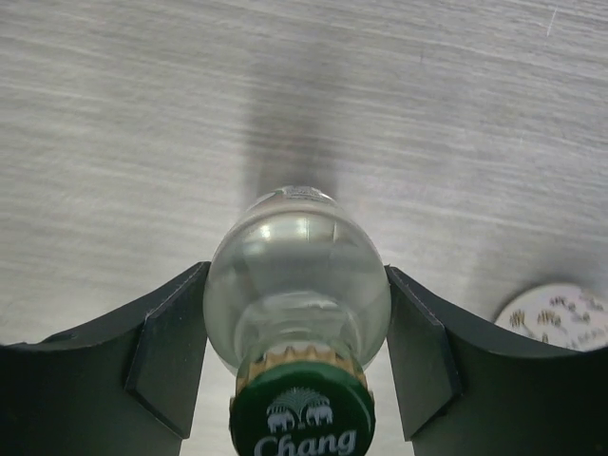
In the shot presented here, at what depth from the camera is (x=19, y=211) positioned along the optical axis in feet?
0.795

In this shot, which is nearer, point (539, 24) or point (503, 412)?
point (503, 412)

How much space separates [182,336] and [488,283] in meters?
0.227

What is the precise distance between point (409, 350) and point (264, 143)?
0.535 feet

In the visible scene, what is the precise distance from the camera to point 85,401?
0.060 metres

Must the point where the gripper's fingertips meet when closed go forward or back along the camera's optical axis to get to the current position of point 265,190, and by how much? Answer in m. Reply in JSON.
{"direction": "forward", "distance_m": 0.090}

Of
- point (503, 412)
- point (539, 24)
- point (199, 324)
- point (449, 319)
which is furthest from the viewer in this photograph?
point (539, 24)

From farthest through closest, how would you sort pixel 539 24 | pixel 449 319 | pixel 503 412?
pixel 539 24
pixel 449 319
pixel 503 412

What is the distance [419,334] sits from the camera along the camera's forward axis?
9.7 cm

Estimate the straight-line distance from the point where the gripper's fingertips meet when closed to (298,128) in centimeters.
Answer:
11.2

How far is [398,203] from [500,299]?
105mm

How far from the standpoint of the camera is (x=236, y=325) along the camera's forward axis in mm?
106

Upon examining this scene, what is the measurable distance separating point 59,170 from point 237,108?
122 millimetres

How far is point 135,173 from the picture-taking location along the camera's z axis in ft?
0.774

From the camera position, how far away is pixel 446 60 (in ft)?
0.717

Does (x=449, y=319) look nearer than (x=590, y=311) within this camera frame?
Yes

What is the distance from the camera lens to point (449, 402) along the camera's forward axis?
7.7 centimetres

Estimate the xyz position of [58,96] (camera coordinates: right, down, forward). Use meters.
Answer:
(-0.149, -0.079, 0.222)

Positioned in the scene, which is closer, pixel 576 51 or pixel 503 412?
pixel 503 412

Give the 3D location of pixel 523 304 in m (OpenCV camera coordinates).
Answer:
(0.147, 0.052, 0.248)

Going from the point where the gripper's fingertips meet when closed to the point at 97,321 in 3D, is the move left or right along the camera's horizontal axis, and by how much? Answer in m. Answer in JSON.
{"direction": "left", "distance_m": 0.045}

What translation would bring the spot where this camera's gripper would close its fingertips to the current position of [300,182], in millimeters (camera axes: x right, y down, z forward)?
(0, -47, 90)

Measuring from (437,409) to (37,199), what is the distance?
0.265m

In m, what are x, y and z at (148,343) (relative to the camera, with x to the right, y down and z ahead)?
(-0.034, 0.025, 0.081)

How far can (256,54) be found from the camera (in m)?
0.217

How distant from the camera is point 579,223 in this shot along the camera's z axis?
0.814 ft

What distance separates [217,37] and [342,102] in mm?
82
